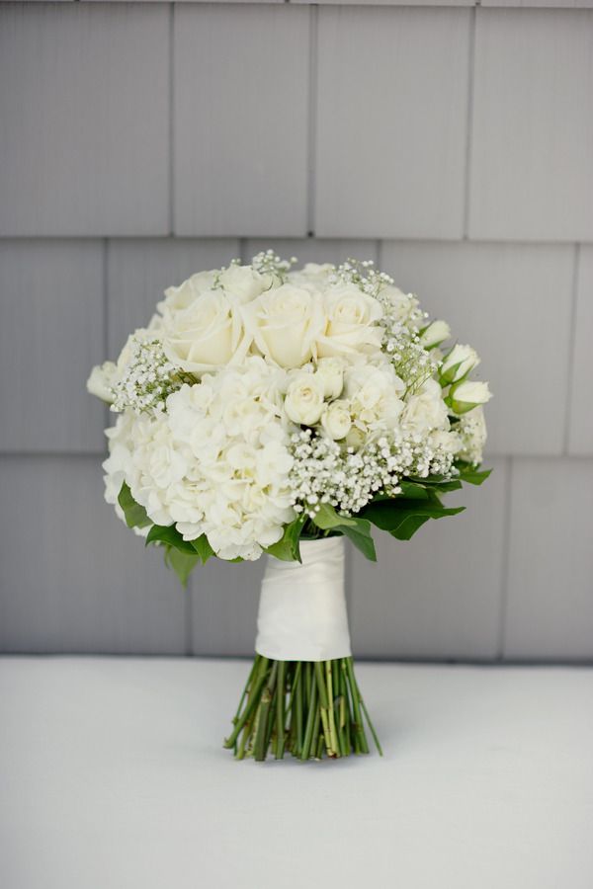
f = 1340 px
Prompt: How long would a straight line from the white satin ribbon located at (304, 606) to the wedding bouquet located at (289, 460) be? Roughly is fine.
Response: It's about 13 centimeters.

Prompt: Confirm or deny: the white satin ribbon located at (304, 606) is wider than 3 centimeters. Write 1 for yes and 0 for no.
Response: 1

Prompt: What's the actual width across the stem bundle located at (301, 711)? Roughly is fine.
Response: Close to 9 centimeters.

Prompt: Grasp planning: width of the wedding bouquet located at (289, 460)? Roughly is fine.
Response: It's about 24 centimeters across.

